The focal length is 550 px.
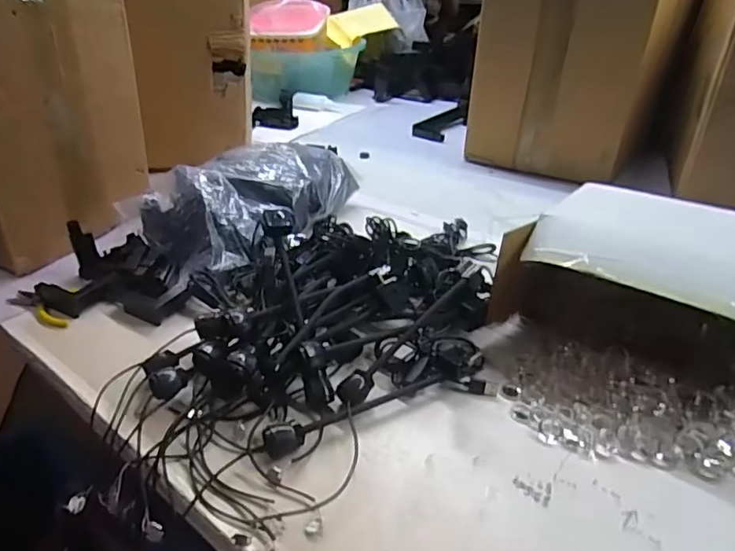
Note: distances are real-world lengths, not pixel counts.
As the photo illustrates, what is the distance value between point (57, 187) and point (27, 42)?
0.190 meters

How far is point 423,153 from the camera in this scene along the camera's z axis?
1.162 m

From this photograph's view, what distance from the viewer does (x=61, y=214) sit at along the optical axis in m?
0.742

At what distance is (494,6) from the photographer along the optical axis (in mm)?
972

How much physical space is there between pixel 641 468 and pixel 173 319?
19.60 inches

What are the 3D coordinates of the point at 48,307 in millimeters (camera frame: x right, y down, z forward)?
(-404, 41, 642)

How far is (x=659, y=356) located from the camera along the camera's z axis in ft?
2.071

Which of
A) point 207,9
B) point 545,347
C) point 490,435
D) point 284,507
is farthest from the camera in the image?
point 207,9

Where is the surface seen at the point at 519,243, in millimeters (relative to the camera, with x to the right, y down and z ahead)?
(150, -32, 589)

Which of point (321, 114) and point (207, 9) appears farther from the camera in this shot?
point (321, 114)

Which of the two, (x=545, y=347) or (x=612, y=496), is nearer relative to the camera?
(x=612, y=496)

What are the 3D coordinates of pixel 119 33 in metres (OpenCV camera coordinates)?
(-0.361, -0.352, 0.761)

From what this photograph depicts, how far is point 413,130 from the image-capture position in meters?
1.270

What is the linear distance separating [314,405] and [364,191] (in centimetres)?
53.9

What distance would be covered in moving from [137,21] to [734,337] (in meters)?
0.923

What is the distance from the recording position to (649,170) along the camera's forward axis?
1113 mm

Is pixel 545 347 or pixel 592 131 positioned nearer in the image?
pixel 545 347

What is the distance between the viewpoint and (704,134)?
2.790 feet

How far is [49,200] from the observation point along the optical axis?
723 millimetres

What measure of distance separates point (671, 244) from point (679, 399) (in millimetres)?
193

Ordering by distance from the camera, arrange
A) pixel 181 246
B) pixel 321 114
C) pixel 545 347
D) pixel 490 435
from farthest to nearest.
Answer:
pixel 321 114
pixel 181 246
pixel 545 347
pixel 490 435

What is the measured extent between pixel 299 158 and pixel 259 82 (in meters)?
0.760

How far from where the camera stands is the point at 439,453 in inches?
19.15
